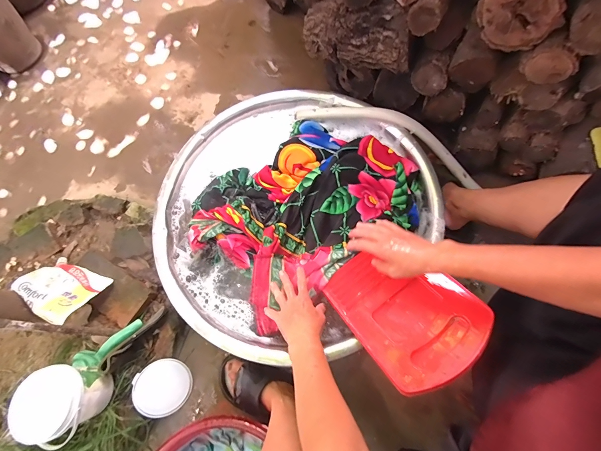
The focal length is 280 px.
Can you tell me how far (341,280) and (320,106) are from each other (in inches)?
18.20

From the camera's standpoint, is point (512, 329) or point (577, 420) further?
point (512, 329)

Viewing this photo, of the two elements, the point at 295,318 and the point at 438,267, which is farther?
the point at 295,318

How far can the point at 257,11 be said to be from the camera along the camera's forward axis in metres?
1.10

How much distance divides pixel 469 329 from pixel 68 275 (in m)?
0.91

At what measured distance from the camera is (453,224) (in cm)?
71.0

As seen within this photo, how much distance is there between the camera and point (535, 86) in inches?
23.20

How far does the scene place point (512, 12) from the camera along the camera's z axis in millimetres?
510

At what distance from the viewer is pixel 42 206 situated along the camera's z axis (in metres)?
0.84

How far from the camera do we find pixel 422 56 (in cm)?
64.2

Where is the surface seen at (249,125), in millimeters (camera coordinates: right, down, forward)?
(-135, -264, 741)

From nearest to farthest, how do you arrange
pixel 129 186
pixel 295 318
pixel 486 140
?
pixel 295 318 → pixel 486 140 → pixel 129 186

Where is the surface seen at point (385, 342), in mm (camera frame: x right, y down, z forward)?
(146, 201, 483)

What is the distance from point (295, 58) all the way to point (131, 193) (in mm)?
729

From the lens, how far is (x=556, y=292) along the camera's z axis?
33.6cm

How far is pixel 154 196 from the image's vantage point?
873mm

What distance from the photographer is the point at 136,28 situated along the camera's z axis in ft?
3.54

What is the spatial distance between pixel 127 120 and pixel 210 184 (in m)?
0.54

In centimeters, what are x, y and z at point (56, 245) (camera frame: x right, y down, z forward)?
(-69.4, 5.7, 79.5)

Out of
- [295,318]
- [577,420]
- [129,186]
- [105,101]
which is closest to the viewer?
[577,420]

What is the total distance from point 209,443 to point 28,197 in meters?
0.92

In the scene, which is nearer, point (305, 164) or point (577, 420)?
point (577, 420)

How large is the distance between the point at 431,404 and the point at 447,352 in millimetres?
280
